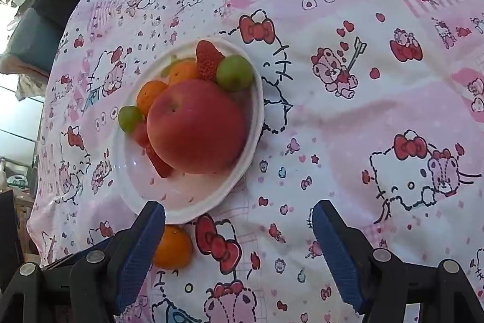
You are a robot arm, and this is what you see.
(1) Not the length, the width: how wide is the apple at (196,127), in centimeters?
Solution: 8.3 centimeters
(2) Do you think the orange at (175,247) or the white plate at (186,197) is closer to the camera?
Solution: the orange
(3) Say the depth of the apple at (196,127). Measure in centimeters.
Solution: 18.9 centimeters
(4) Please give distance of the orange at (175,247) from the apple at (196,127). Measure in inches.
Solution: 4.1 inches
